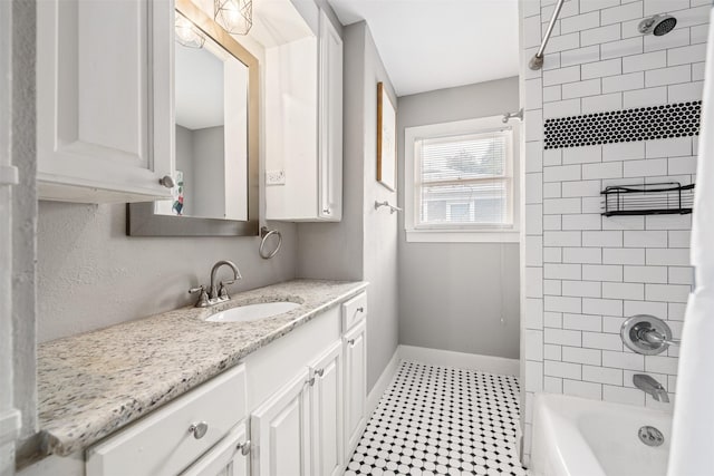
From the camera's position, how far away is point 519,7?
5.51 ft

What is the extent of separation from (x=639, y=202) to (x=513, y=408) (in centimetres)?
153

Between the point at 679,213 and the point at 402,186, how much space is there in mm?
1899

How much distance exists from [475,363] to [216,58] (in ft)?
9.39

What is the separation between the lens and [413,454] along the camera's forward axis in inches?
64.2

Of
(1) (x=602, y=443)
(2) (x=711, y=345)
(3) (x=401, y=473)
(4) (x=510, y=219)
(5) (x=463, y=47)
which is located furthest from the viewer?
(4) (x=510, y=219)

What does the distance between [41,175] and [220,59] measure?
1118mm

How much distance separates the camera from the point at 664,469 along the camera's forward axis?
111 centimetres

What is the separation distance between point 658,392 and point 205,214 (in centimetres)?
192

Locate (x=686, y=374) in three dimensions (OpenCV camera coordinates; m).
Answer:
(0.43, 0.18, 0.39)

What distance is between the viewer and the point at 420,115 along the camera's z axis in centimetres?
282

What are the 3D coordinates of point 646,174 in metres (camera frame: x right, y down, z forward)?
(1.25, -0.28, 1.31)

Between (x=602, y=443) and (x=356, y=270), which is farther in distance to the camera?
(x=356, y=270)

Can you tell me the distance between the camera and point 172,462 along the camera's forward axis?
1.90ft

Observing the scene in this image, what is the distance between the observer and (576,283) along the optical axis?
142 cm

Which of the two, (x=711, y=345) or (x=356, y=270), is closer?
(x=711, y=345)

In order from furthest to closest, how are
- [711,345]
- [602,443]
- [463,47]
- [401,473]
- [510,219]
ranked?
[510,219], [463,47], [401,473], [602,443], [711,345]

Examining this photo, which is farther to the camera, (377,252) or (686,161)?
(377,252)

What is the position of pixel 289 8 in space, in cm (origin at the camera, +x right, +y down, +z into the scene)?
(-32, -108, 142)

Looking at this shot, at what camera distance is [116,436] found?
0.50 m

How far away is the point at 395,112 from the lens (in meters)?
2.79

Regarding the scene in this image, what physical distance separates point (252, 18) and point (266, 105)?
0.39 m

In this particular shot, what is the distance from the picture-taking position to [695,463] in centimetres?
38
